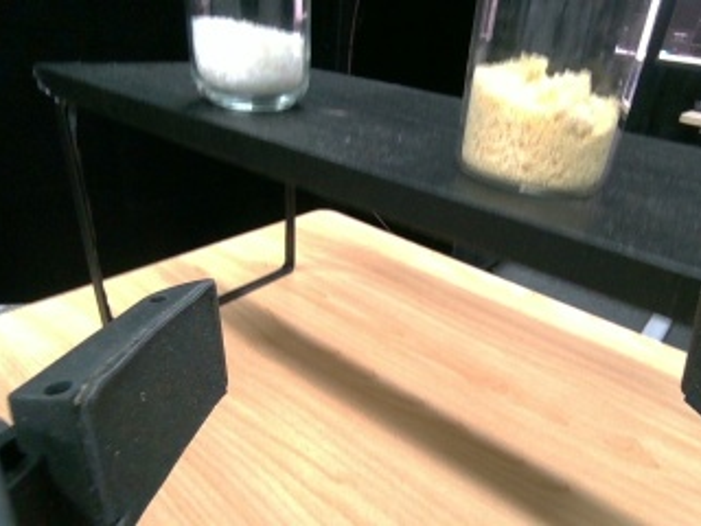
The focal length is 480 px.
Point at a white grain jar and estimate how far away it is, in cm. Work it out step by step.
Position in the image: (250, 49)
Opposite edges: (191, 55), (309, 55)
Apparent size = 309 - 191 = 118 px
Actual size: about 5.7 cm
Depth = focal length * actual size / apparent size = 480 * 5.7 / 118 = 23.2 cm
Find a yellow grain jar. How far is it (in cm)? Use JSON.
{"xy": [542, 93], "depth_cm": 14.9}
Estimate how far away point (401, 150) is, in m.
0.20
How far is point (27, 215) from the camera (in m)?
0.98
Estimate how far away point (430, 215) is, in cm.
16.0
